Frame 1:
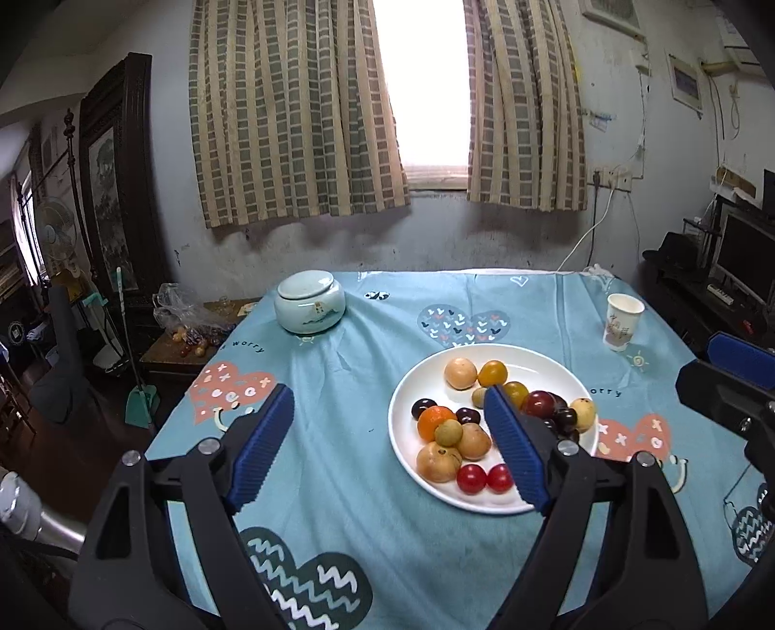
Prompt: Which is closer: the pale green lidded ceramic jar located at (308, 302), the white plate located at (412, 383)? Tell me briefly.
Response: The white plate.

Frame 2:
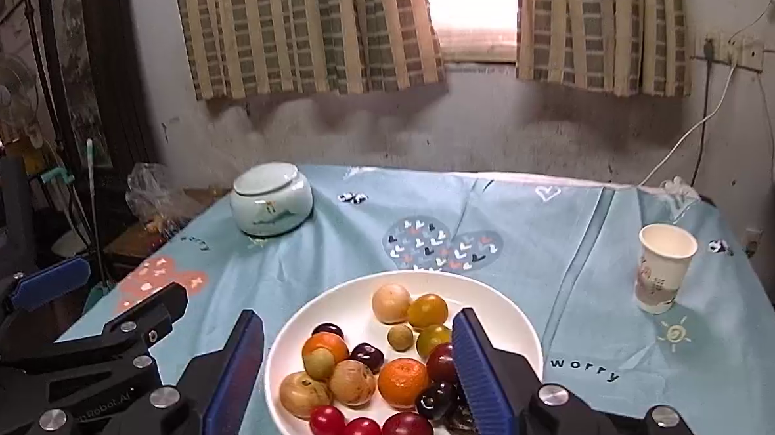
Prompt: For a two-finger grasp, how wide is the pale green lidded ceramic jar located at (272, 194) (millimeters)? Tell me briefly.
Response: About 134 mm across.

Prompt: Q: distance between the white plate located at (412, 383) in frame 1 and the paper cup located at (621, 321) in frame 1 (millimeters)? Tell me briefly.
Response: Around 361 mm.

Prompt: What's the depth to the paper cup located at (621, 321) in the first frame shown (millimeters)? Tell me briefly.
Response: The paper cup located at (621, 321) in the first frame shown sits about 379 mm away.

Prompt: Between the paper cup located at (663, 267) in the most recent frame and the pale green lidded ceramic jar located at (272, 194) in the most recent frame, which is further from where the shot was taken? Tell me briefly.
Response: The pale green lidded ceramic jar is farther.

